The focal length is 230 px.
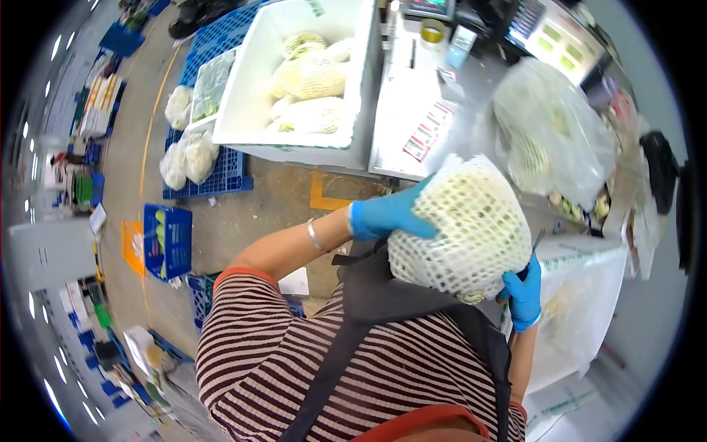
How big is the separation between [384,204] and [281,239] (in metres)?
0.167

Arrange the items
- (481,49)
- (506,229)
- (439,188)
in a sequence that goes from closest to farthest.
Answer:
(506,229)
(439,188)
(481,49)

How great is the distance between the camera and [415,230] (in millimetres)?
289

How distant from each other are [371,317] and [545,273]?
42.5cm

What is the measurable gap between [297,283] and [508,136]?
4.843ft

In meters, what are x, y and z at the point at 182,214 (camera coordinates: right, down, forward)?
(-1.482, -0.038, 1.623)

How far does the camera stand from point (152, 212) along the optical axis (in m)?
1.465

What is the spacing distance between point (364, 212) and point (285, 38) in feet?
2.884

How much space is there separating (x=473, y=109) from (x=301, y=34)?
73.6cm

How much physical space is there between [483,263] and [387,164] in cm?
48.6

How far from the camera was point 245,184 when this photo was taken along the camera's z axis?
153.1cm

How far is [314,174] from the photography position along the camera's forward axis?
158.8 cm

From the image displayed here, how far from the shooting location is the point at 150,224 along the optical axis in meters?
1.519

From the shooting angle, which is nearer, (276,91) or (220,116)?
(220,116)

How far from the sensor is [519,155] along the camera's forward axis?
50.9 cm

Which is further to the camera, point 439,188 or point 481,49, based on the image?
point 481,49

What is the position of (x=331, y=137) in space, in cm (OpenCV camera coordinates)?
(-4.2, -19.1, 51.2)

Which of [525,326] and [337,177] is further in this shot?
[337,177]

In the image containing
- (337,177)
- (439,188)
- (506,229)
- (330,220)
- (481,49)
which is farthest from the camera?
(337,177)

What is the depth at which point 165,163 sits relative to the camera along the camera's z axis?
1327 millimetres

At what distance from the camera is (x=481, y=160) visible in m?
0.281

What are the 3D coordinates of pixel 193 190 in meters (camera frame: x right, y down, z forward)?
(-1.287, -0.235, 1.540)

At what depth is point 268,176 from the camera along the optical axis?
1607 mm
